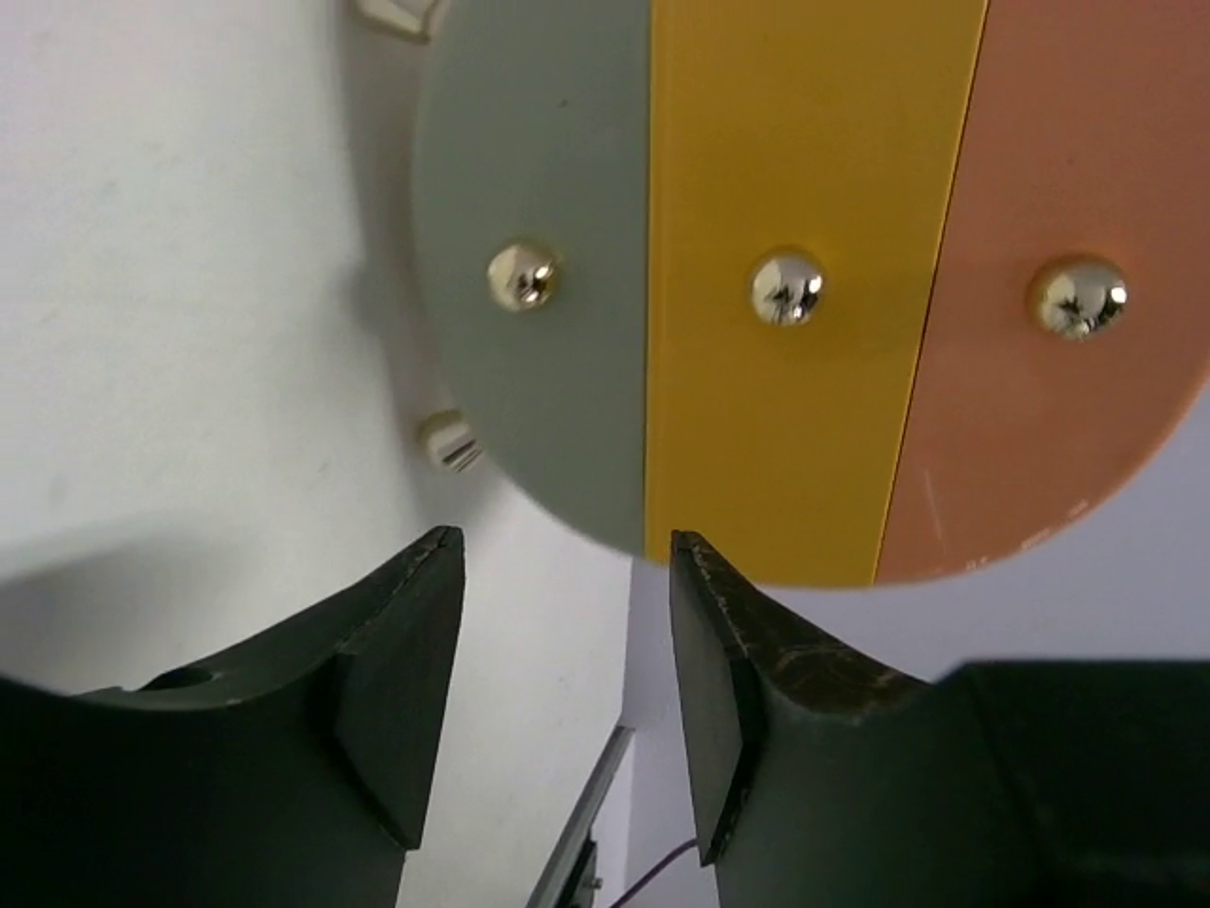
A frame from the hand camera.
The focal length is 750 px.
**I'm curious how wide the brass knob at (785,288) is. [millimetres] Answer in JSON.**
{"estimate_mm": 17}

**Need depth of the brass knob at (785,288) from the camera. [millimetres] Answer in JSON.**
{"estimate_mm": 194}

